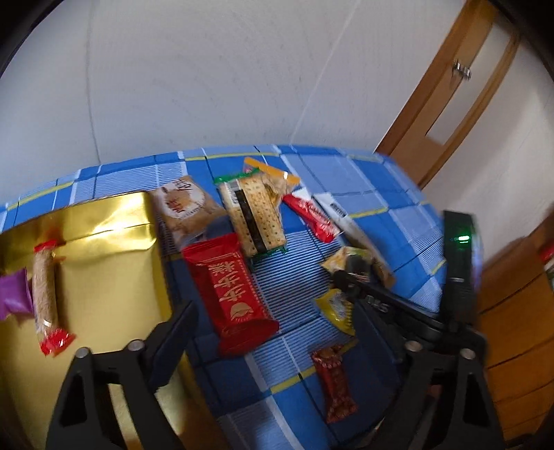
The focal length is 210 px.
<question>Could you estimate how far the point at [242, 232] is from the camera? Reply in plain English.</question>
<answer>Looks like 21.4 centimetres.</answer>
<question>Tell me how far into the scene the point at [253, 416] sits, measured from the camera. Reply in plain English.</question>
<answer>14.0 centimetres or so.</answer>
<question>Which is closer: the point at [286, 350], the point at [208, 406]? Reply in plain English.</question>
<answer>That's the point at [208, 406].</answer>
<question>Camera-to-point at [316, 153] range? Reply in plain English.</question>
<answer>39.6 centimetres, roughly.</answer>
<question>How far off is the point at [191, 222] from whoever took this picture? Reply in plain English.</question>
<answer>Estimated at 21.1 centimetres.</answer>
<question>Has the point at [445, 161] got more than 60 centimetres of space between it and the camera? Yes or no?</question>
<answer>yes</answer>
<question>distance from the point at [445, 161] to the point at [191, 222]? Reply in plain English.</question>
<answer>Best guess: 160.8 centimetres.</answer>
